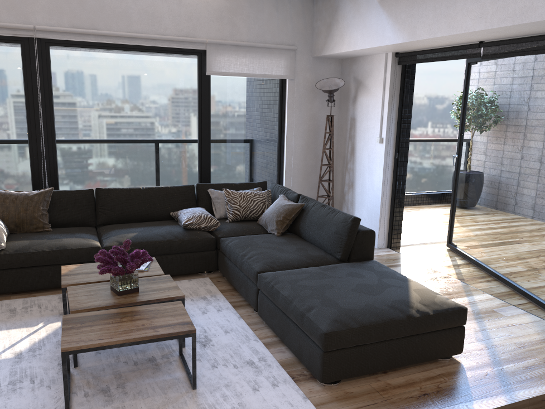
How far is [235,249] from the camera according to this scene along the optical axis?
13.2ft

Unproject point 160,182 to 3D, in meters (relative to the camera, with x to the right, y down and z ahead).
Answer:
(-1.22, -0.24, 5.42)

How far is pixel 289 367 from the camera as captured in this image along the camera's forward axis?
114 inches

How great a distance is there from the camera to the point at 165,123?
5319mm

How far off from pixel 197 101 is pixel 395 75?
2.10 metres

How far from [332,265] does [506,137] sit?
2.14 metres

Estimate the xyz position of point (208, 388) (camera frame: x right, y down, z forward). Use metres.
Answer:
(-0.35, 0.99, 2.66)

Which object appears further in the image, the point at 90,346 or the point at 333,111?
the point at 333,111

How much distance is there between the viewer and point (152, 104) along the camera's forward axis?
523 centimetres

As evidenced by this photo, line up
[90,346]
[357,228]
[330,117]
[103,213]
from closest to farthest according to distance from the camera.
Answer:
[90,346] < [357,228] < [103,213] < [330,117]

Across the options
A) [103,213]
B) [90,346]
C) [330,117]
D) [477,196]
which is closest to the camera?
[90,346]

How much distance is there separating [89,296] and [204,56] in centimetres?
318

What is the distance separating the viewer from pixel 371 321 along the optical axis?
2.74m

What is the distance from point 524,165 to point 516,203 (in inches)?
13.5

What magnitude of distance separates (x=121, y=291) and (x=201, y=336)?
2.01ft

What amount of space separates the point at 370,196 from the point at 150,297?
3140 mm

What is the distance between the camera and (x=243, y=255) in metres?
3.88

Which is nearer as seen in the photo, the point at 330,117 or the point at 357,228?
the point at 357,228

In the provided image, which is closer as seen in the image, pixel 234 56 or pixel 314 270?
pixel 314 270

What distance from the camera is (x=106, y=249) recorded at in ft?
13.3

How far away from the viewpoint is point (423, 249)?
554 cm

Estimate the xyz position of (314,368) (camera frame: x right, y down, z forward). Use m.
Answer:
(0.24, 0.91, 2.73)

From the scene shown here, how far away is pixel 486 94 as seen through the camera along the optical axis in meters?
4.84
